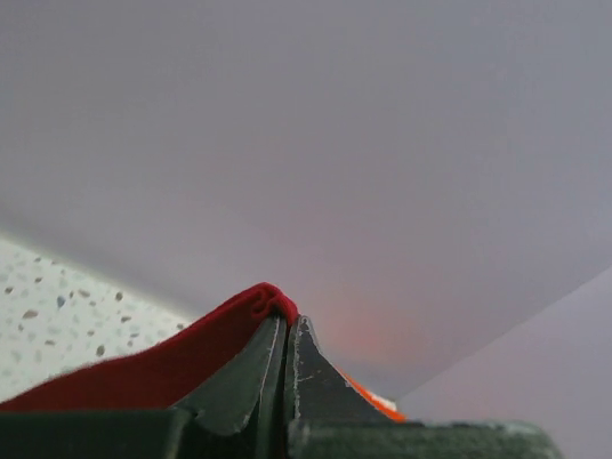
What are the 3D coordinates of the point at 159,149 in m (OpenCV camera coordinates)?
(-0.220, -0.121, 0.677)

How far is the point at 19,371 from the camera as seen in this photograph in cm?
60.3

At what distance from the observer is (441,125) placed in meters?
0.687

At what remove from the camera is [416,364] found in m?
1.081

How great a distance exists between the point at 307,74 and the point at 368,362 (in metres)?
0.703

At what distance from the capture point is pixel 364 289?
0.898 meters

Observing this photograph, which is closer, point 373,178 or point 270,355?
point 270,355

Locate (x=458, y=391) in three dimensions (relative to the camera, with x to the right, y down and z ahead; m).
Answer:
(0.371, 0.393, 1.055)

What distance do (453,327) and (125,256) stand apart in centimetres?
71.4

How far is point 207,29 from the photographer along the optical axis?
22.87 inches

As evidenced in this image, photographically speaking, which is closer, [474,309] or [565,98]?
[565,98]

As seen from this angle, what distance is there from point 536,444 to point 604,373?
101.3 cm

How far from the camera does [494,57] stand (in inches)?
24.77

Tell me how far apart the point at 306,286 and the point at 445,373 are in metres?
0.491

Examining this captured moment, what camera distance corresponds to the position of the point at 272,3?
1.864 ft

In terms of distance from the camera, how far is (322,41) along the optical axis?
600 millimetres

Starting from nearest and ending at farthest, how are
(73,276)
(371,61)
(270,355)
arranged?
1. (270,355)
2. (371,61)
3. (73,276)

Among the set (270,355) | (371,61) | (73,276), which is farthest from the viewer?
(73,276)

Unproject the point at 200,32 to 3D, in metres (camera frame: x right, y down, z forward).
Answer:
(-0.136, -0.253, 0.582)

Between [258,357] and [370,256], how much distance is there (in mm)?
756

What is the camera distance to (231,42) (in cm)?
59.3

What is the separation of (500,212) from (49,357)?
777 mm

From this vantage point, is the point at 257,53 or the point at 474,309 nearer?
the point at 257,53
